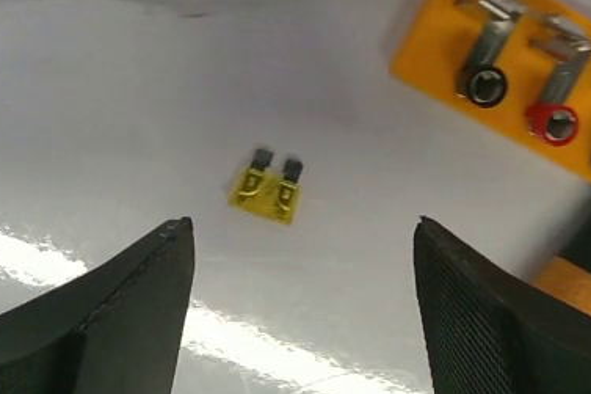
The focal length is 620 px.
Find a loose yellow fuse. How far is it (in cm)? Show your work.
Pixel: (268, 187)
Endpoints: (238, 174), (298, 195)
Size in pixels = sqrt((298 - 238)^2 + (195 - 174)^2) = 64 px
True size: about 1.9 cm
Depth = focal length * true size / size in pixels = 620 * 1.9 / 64 = 18.4 cm
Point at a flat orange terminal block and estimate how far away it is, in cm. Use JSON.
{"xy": [529, 66], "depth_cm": 17.0}
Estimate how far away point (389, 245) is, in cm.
18.7
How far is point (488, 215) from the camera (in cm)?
18.9
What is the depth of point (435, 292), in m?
0.127
